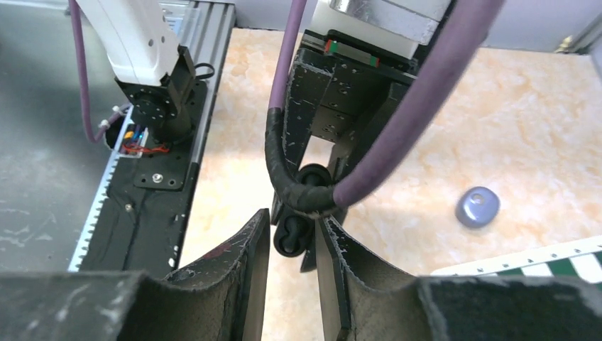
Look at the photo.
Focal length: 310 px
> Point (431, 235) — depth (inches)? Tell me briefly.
Along the camera's viewing axis, point (431, 235) is 16.7 inches out.
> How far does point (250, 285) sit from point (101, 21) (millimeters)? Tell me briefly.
Straight-line distance, point (101, 21) to point (250, 285): 304 millimeters.
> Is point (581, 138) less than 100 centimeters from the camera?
Yes
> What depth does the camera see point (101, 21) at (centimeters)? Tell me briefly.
Relative to the camera, point (101, 21) sits at a depth of 27.6 centimeters.
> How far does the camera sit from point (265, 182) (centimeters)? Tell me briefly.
Seen from the camera, point (265, 182) lies at a depth of 45.0 centimeters.
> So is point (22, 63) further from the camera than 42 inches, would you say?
No
